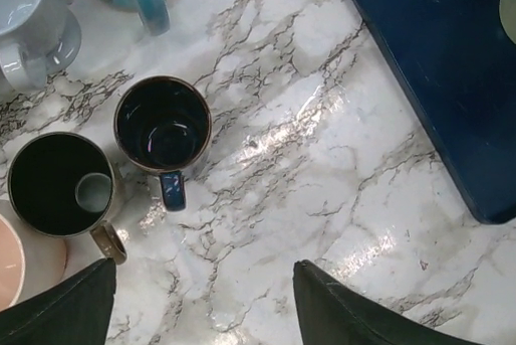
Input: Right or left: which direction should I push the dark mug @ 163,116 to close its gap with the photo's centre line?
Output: Right.
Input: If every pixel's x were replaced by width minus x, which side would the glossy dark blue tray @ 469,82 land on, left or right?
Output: Left.
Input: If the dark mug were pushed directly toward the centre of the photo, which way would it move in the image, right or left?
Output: Right.
